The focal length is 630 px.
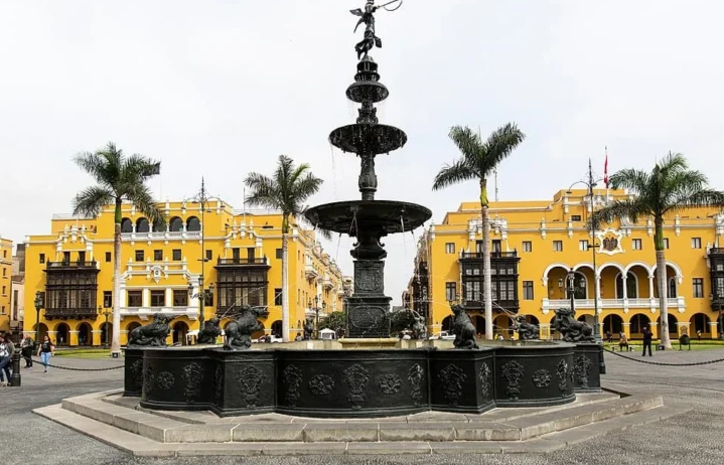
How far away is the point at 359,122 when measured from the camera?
40.3ft

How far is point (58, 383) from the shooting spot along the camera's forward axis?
1851 centimetres

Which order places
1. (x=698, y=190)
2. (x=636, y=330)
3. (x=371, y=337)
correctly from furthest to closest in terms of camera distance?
(x=636, y=330)
(x=698, y=190)
(x=371, y=337)

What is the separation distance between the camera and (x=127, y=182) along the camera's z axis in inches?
1377

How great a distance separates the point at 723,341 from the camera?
160 ft

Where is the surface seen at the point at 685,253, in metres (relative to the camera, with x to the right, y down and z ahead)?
(30.44, 1.94, 58.95)

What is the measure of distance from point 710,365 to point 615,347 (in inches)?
706

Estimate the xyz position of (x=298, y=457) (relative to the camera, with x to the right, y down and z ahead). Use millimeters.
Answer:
(-742, 2633, 7389)

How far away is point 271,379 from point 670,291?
59.7 m

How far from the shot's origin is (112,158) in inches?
1369

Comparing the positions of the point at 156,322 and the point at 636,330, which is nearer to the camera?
the point at 156,322

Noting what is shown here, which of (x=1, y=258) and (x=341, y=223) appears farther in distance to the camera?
(x=1, y=258)

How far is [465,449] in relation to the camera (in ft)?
24.6

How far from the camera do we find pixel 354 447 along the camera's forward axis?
25.0ft

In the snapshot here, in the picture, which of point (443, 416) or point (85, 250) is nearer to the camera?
point (443, 416)

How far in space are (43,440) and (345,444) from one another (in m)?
4.45

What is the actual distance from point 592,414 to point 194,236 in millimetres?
58413

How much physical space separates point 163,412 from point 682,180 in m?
32.2

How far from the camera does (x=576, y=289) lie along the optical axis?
34.7 m

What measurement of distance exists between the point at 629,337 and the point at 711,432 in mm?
53562

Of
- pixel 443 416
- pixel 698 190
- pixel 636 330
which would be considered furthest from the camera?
pixel 636 330

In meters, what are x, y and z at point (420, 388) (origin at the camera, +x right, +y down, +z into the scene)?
(0.84, 2.22, 9.00)

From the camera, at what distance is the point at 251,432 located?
7.93 meters
